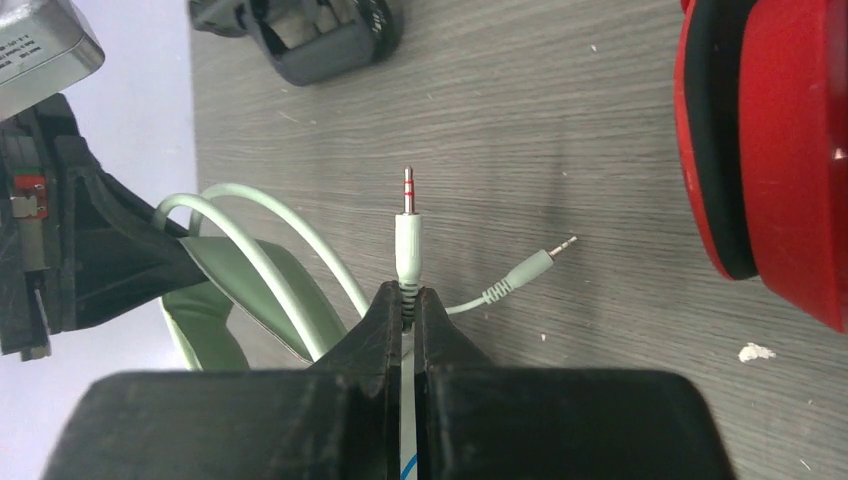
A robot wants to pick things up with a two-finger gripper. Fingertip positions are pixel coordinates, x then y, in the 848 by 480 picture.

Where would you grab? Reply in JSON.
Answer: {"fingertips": [[492, 261], [522, 314]]}

